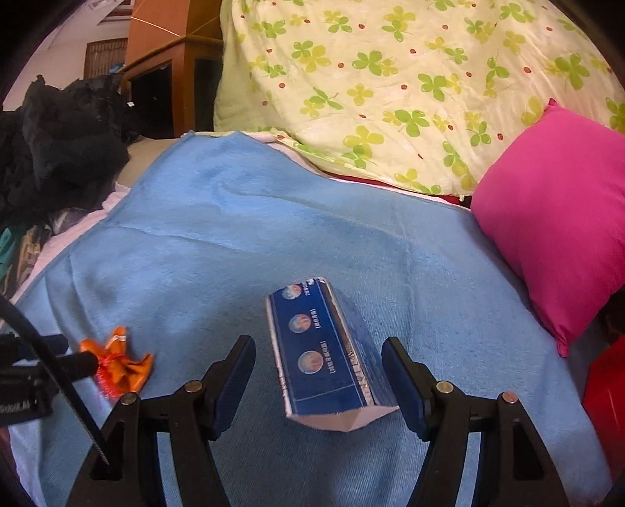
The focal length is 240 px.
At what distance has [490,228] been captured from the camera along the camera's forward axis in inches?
12.62

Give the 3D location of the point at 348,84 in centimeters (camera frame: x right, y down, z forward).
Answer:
(9.5, -56.1, 53.5)

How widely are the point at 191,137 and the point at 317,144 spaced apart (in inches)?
12.11

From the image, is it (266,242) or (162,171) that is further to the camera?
(162,171)

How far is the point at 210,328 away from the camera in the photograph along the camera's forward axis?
6.91 inches

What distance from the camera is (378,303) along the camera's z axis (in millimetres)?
203

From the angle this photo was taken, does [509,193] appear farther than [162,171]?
No

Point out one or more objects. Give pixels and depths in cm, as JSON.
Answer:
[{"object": "dark blue cardboard carton", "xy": [328, 355], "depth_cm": 10.7}]

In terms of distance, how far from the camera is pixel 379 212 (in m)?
0.347

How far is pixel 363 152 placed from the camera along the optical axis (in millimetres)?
531

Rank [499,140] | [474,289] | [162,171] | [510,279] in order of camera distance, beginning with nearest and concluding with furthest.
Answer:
1. [474,289]
2. [510,279]
3. [162,171]
4. [499,140]

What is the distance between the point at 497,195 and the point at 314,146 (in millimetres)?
433

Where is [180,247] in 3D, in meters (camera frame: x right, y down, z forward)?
(-0.161, -0.032, 0.252)

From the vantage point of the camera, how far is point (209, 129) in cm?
73.7

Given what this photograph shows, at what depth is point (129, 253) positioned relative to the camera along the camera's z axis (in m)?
0.238

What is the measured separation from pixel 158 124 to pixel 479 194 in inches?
40.18

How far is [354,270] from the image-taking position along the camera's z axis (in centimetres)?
23.7

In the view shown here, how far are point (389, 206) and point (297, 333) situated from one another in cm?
31.9
